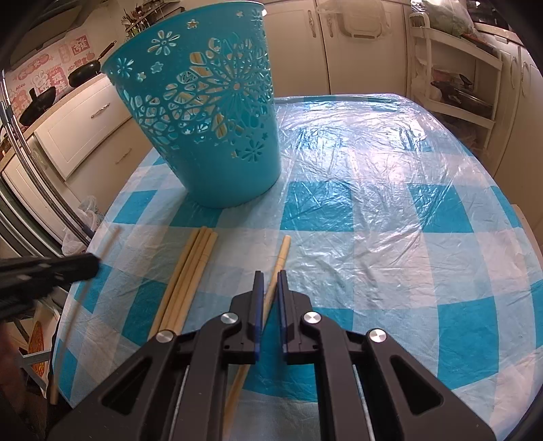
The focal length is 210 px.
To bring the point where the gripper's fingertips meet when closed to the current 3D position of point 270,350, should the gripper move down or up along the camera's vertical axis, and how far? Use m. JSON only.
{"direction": "down", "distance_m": 0.032}

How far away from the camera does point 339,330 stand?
70 millimetres

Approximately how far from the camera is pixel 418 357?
0.076m

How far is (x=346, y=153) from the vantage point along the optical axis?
19.7cm

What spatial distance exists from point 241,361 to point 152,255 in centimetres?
14.1

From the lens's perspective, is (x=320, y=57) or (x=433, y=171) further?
(x=320, y=57)

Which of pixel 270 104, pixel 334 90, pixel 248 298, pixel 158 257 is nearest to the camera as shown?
pixel 248 298

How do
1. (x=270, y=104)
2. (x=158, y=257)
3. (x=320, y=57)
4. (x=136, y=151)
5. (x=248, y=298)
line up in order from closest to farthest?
(x=248, y=298)
(x=270, y=104)
(x=158, y=257)
(x=320, y=57)
(x=136, y=151)

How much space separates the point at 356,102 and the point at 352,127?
0.306 feet

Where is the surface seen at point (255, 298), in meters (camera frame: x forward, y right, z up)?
(0.093, -0.007, -0.033)

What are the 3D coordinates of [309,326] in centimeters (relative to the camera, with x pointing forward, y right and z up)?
(7.3, 1.4, -3.8)

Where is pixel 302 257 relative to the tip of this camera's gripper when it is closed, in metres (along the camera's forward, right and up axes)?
(0.008, 0.020, 0.017)

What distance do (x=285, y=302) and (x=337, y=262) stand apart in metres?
0.055

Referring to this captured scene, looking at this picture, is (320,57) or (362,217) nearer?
(362,217)

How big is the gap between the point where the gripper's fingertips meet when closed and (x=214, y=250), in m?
0.055

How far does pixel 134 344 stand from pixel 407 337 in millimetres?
182

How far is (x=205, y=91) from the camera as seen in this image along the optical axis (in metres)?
0.100

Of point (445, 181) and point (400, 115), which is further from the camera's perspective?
point (400, 115)

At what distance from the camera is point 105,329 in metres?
0.122

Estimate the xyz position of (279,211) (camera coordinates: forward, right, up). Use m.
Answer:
(0.167, 0.007, 0.013)

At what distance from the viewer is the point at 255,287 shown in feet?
0.338

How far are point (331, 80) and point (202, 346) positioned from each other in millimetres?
1021

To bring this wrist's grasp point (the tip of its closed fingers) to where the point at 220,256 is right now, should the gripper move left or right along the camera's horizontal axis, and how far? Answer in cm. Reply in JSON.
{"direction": "left", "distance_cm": 3.9}

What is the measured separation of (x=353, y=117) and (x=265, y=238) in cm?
22.1

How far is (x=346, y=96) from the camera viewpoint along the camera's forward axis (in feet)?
0.954

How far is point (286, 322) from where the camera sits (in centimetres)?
7.7

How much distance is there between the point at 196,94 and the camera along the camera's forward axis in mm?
99
